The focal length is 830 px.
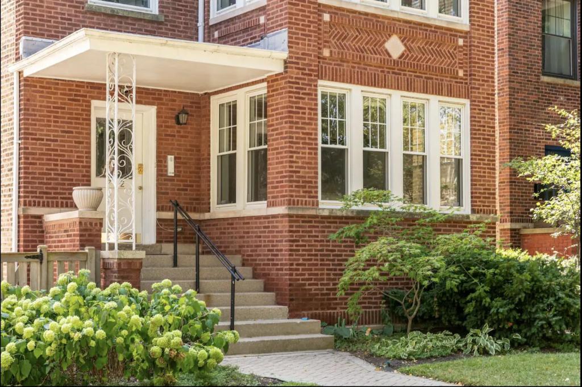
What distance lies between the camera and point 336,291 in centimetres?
1323

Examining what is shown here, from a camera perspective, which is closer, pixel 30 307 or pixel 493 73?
pixel 30 307

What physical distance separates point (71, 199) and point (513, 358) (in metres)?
7.25

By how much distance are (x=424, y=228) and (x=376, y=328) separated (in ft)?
6.03

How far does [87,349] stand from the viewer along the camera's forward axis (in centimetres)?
823

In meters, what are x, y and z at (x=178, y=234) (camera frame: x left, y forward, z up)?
(1.96, 14.32, -0.72)

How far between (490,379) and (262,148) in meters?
5.86

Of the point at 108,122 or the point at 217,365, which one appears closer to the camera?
the point at 217,365

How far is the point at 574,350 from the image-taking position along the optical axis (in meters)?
11.4

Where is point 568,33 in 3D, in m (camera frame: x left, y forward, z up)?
(-6.42, 19.12, 3.70)

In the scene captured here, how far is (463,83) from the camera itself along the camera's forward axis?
14.9m

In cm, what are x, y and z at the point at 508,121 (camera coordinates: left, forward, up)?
(-464, 1764, 154)

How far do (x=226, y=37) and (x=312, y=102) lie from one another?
2.34 meters

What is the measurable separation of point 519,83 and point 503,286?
7221 mm

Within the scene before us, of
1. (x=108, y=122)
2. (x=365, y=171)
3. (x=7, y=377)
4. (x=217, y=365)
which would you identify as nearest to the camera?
(x=7, y=377)

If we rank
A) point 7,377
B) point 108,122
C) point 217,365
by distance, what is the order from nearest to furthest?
point 7,377
point 217,365
point 108,122

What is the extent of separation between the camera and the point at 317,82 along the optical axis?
1332 centimetres

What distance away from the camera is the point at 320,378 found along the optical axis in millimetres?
9508

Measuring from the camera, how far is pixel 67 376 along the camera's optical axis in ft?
28.0

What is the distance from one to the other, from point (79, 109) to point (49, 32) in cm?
134

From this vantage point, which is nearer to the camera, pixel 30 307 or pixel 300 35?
pixel 30 307

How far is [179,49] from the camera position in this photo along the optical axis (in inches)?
477

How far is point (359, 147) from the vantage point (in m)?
13.8
